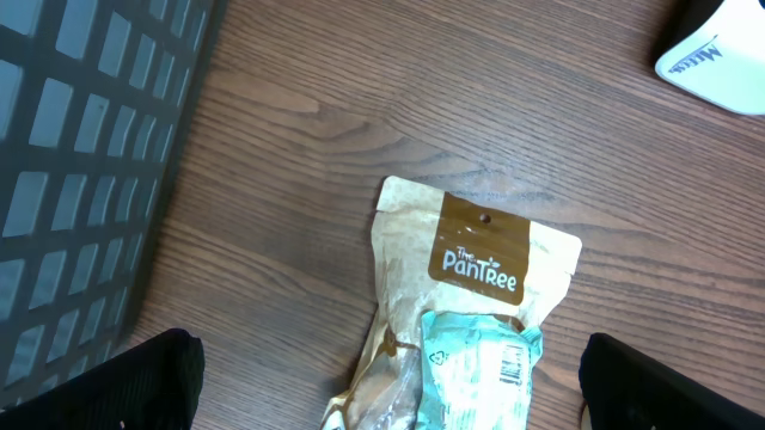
Which side of the frame, right or left, is free of the barcode?
Answer:
left
Pushing the barcode rightward: does that bring it nearer the image centre?
Answer:
no
